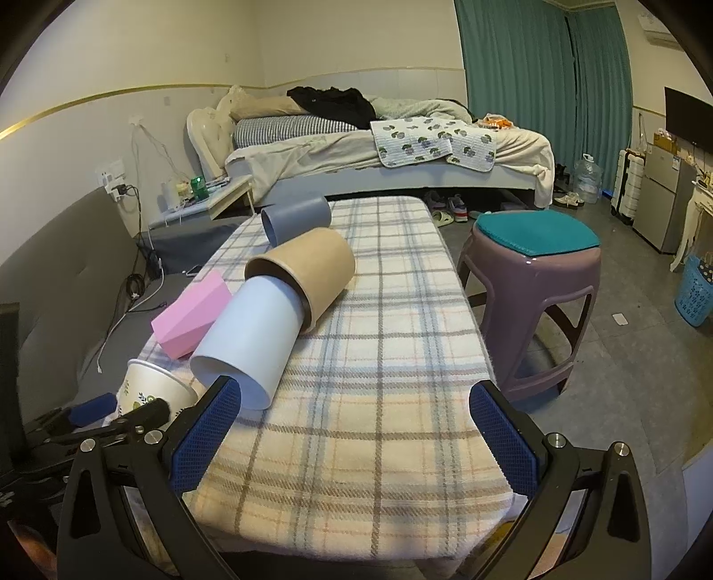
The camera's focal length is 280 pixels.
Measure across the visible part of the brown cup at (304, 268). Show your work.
Actual size ~ 7.3 cm
Endpoints: (280, 245), (335, 297)
Size in the image = sqrt((335 - 280)**2 + (297 - 245)**2) = 76 px
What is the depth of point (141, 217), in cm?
93.8
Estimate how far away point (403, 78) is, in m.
2.065
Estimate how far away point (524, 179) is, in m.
1.264
